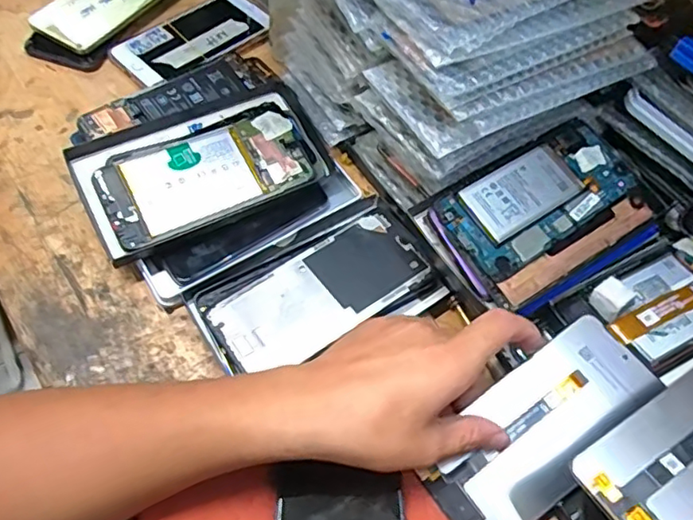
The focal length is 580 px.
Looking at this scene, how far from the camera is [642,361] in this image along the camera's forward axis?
39.6 cm

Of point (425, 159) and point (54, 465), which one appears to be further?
point (425, 159)

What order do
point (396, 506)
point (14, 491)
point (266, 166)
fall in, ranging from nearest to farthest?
point (14, 491)
point (396, 506)
point (266, 166)

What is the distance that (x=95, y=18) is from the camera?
532 mm

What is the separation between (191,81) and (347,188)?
6.50 inches

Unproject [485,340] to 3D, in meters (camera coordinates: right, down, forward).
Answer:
(0.079, 0.045, 0.342)

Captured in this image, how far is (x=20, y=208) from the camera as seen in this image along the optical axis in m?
0.433

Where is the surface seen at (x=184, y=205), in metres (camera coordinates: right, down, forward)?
(-0.121, -0.040, 0.423)

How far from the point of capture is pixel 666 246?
455 mm

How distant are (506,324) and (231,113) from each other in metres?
0.275

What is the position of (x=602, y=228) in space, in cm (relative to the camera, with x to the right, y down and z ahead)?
(18.0, -2.3, 42.2)

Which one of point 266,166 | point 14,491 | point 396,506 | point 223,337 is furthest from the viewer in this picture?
point 266,166

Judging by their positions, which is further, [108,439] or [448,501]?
[448,501]

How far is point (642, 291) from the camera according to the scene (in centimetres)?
43.1

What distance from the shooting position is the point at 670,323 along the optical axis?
1.362 ft

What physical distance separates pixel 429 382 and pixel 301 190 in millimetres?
197

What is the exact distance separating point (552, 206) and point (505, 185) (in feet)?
0.116

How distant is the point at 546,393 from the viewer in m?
0.390

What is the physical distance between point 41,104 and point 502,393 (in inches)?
17.29

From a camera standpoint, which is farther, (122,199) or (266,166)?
(266,166)

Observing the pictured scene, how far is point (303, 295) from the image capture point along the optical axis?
418mm

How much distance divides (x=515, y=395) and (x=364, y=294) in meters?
0.119

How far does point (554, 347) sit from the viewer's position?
402 millimetres
